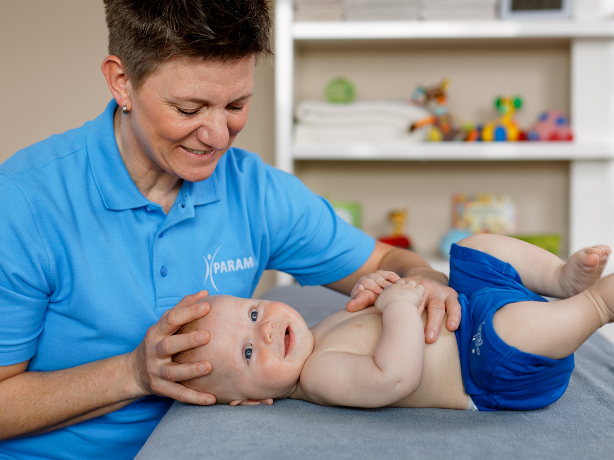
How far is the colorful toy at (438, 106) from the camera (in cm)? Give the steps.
Edges: (445, 79), (445, 141)
Actual size: about 25.2 cm
Apparent size = 141 - 79 = 62 px
Focal length: about 570 px
Distance from the camera = focal length * actual size / apparent size = 570 * 25.2 / 62 = 231.7 cm
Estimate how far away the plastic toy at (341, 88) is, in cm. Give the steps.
Edges: (324, 90), (355, 90)
Actual size: about 12.9 cm
Apparent size = 355 - 324 = 31 px
Distance from the camera = focal length * actual size / apparent size = 570 * 12.9 / 31 = 237.2 cm
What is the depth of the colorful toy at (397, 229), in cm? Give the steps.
Edges: (397, 209), (397, 247)
Actual size: about 16.2 cm
Apparent size = 247 - 209 = 38 px
Distance from the camera = focal length * actual size / apparent size = 570 * 16.2 / 38 = 243.0 cm
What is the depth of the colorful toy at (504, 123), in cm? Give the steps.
Edges: (502, 95), (502, 141)
Actual size: about 18.2 cm
Apparent size = 141 - 95 = 46 px
Distance from the camera = focal length * actual size / apparent size = 570 * 18.2 / 46 = 225.5 cm
